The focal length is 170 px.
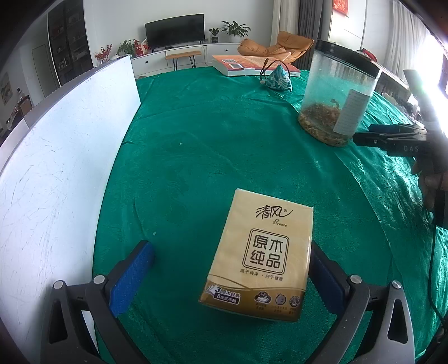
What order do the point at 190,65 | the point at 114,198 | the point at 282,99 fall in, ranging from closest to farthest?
1. the point at 114,198
2. the point at 282,99
3. the point at 190,65

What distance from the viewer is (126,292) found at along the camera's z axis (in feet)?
0.22

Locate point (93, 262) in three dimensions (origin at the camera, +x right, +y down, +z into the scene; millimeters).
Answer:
(-108, 56, 101)

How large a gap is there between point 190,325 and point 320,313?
0.282ft

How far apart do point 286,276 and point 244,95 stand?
0.27 m

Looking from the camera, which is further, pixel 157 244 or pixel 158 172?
pixel 158 172

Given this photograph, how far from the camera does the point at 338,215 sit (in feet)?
0.41

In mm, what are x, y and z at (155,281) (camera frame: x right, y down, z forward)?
(-48, 60, 98)

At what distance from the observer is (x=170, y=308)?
0.09 metres

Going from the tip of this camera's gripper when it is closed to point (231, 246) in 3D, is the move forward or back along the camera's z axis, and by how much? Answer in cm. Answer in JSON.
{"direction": "back", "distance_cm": 4.1}

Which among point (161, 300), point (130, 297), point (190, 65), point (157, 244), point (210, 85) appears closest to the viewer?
point (130, 297)

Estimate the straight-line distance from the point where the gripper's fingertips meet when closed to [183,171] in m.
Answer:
0.07

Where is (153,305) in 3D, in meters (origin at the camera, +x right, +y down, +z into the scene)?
(-0.047, 0.074, 0.088)

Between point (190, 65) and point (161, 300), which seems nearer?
point (161, 300)

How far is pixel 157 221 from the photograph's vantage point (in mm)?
125

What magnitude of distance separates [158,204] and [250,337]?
11.9 cm

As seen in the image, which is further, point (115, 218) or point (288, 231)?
point (115, 218)

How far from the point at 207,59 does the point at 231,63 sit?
2.34 m

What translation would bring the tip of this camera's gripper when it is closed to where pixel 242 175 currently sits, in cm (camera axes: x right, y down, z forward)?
(1.4, -5.0, 2.1)

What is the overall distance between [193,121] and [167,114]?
0.157 ft

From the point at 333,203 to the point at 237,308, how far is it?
0.12 m

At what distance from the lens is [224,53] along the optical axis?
1.94 meters

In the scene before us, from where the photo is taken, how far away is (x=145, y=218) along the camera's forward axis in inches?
4.95

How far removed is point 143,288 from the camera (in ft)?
0.31

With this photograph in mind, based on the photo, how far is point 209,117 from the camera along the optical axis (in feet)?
0.69

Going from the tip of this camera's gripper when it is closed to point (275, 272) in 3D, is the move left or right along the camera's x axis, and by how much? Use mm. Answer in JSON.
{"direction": "right", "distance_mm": 26}

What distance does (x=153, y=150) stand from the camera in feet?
0.57
